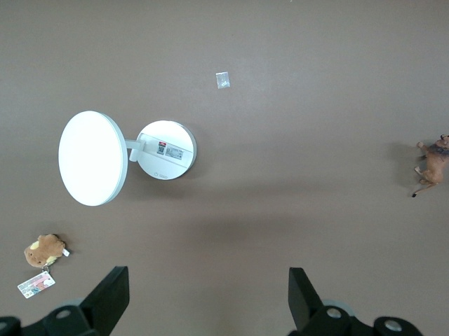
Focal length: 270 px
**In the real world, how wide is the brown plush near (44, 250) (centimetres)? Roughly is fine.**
about 8 centimetres

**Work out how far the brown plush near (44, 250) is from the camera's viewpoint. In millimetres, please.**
about 589 millimetres

